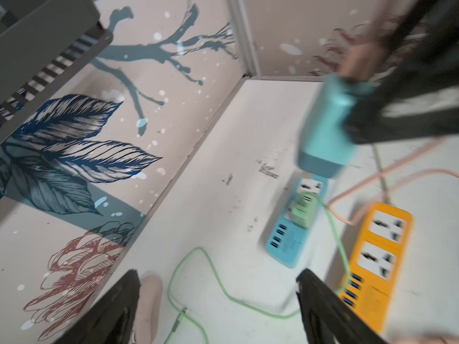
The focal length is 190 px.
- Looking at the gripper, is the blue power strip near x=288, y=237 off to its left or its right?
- right
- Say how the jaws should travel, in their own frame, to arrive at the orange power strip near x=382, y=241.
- right 22.7 centimeters; down 11.7 centimeters; forward 13.2 centimeters
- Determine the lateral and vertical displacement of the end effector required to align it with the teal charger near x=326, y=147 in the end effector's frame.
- right 6.0 centimeters; up 4.9 centimeters
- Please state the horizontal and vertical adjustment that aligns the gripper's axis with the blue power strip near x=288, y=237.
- right 11.5 centimeters; down 14.8 centimeters
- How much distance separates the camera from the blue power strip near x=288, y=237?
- 31.4 centimeters
